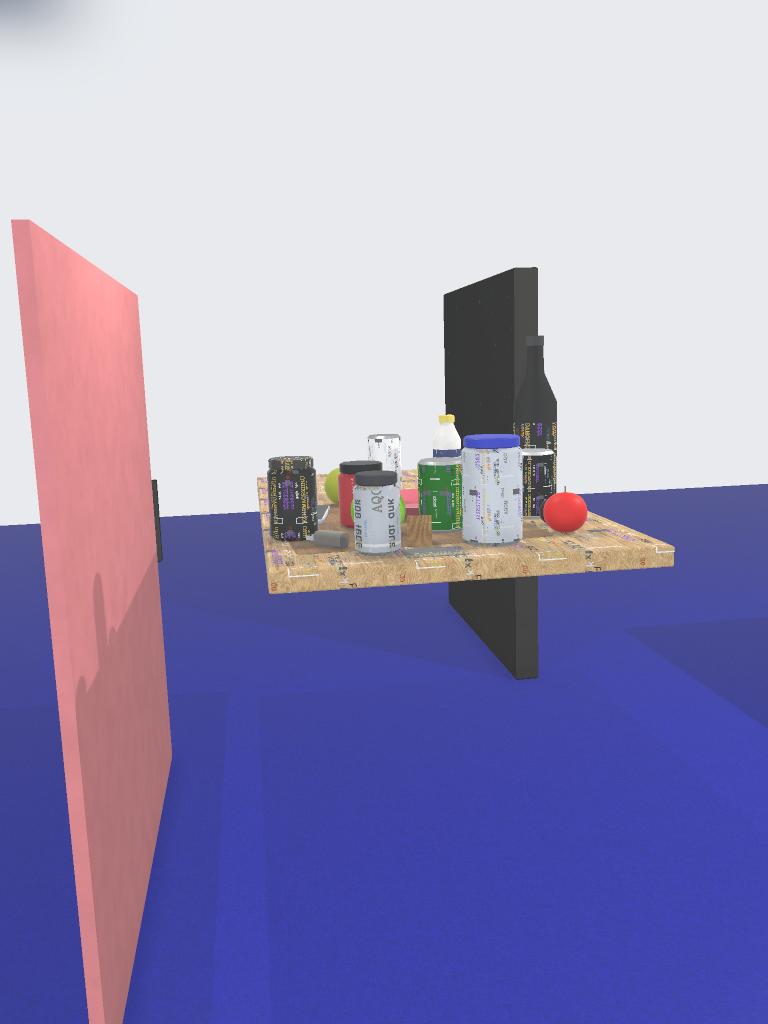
How far away does the jar at x=377, y=513 sit from the point where this was shot?
Answer: 1.17 metres.
Give the depth of the block at x=419, y=530 relative to the camera.
Answer: 1.24 metres.
Which object, the surface at x=593, y=497 or the surface at x=210, y=547, has more distance to the camera?
Answer: The surface at x=593, y=497.
Find the distance between the block at x=419, y=530 and the jar at x=377, y=513.
Answer: 0.10 metres.
Checking: how far is the surface at x=290, y=533 from my camera right now?
Answer: 1.30 metres.
what is distance of the surface at x=589, y=677 to the camera
Answer: 2.65 metres.
How far does the camera sit from the surface at x=531, y=510?
Answer: 1.43 metres.
